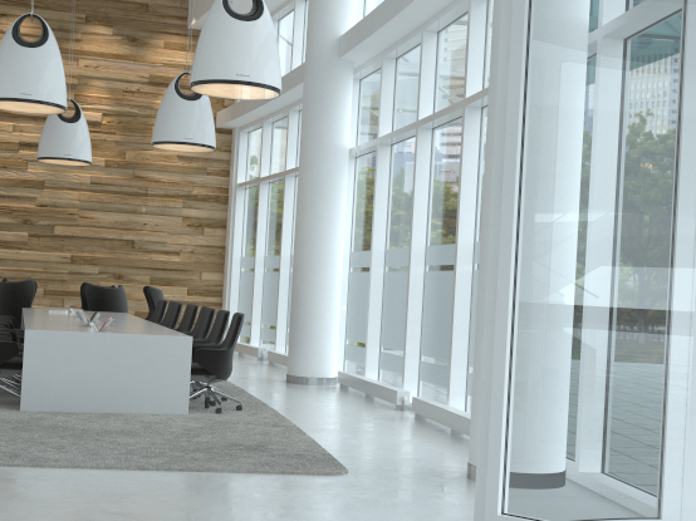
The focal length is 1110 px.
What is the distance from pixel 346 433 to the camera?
9719 millimetres

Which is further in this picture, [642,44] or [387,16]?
[387,16]

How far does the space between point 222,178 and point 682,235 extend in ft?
56.8

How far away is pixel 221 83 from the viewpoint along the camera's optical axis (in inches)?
404

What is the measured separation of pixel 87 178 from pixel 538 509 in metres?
17.1

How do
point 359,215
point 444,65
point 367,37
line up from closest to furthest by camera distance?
point 444,65, point 367,37, point 359,215

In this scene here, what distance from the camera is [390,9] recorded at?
1249 cm

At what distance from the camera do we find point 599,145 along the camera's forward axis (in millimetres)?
5171

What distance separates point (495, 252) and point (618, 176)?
2.40ft

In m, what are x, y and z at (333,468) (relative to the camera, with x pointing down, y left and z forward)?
(1.44, 0.10, 7.68)

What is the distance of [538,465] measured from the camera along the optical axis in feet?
17.3

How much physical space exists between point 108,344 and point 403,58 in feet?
18.6

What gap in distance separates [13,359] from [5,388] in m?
0.29

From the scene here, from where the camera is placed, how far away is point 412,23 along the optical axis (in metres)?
12.5

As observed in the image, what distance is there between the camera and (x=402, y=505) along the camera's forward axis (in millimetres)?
6550

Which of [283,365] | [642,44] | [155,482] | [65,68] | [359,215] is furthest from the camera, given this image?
[65,68]

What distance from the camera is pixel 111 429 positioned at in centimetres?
900

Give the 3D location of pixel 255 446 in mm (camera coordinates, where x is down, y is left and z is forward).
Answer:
(1427, 708, 8533)

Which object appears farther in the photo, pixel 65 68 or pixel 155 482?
pixel 65 68

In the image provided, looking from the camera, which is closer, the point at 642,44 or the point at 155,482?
the point at 642,44

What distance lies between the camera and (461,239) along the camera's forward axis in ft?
35.8

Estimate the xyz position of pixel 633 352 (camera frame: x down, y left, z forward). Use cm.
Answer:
(41, -129, 501)

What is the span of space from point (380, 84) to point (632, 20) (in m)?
9.69
